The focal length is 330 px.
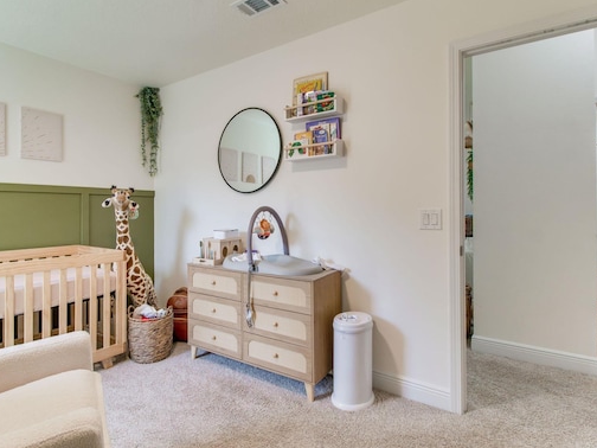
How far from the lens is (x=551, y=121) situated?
265cm

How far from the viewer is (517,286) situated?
2.73 meters

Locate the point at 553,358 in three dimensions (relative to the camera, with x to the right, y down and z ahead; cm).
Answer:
(183, 98, 259)

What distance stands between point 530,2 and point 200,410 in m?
2.76

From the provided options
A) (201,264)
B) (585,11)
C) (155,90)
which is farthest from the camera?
(155,90)

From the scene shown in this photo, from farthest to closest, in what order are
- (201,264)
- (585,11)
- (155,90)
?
(155,90) > (201,264) > (585,11)

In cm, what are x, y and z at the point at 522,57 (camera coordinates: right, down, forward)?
(170, -127, 273)

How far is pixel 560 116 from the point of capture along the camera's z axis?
8.59 feet

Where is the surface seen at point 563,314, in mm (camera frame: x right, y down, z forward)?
(1893, 656, 2588)

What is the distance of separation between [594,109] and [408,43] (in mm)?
1492

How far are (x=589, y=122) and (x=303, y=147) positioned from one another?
2.01 metres

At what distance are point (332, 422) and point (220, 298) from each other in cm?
105

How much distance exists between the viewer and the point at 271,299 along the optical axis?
2.13 metres

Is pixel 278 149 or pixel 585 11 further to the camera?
pixel 278 149

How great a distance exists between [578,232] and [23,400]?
11.0ft

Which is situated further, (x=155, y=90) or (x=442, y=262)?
(x=155, y=90)

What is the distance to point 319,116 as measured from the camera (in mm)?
2321

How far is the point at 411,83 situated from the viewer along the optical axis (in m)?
2.08

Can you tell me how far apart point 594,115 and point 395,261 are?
1785 mm

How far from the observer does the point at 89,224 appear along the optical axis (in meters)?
2.89

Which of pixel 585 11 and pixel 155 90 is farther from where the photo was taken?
pixel 155 90

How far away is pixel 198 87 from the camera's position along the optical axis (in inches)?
120

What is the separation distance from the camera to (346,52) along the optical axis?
2.28 meters
